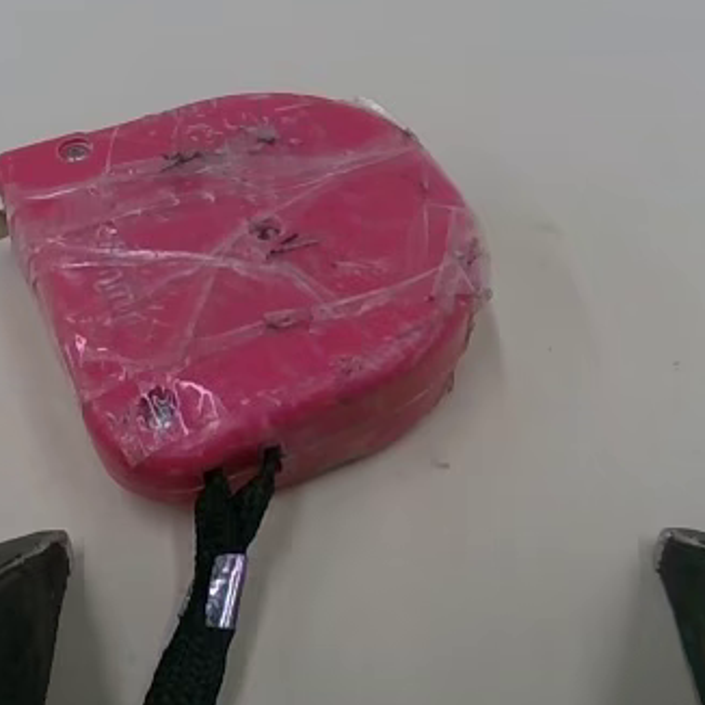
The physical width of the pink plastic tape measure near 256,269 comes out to 5.3 centimeters.
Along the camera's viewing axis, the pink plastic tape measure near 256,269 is 10.3 centimeters out.
